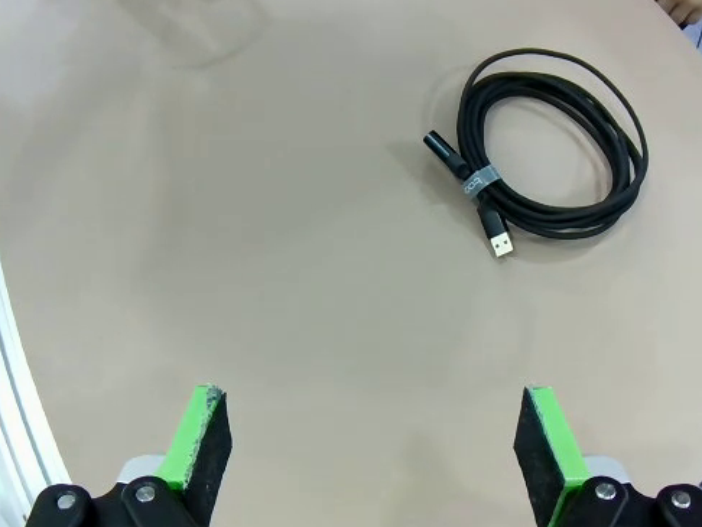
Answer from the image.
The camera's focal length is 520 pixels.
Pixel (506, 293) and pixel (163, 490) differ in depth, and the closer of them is pixel (163, 490).
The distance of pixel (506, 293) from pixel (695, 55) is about 30.9cm.
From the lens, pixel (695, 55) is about 37.3cm away.
